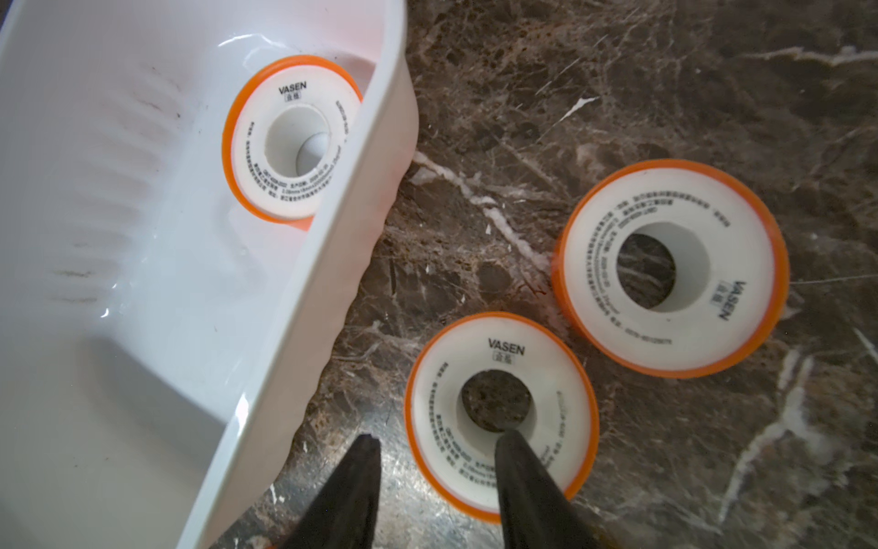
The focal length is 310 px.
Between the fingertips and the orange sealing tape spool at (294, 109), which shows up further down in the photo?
The fingertips.
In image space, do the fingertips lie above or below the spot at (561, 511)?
Above.
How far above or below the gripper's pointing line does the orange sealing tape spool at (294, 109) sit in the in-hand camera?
Up by 8.7 centimetres.
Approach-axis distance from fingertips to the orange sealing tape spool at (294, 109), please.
9.5 centimetres.
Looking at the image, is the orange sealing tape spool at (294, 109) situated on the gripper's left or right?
Left.
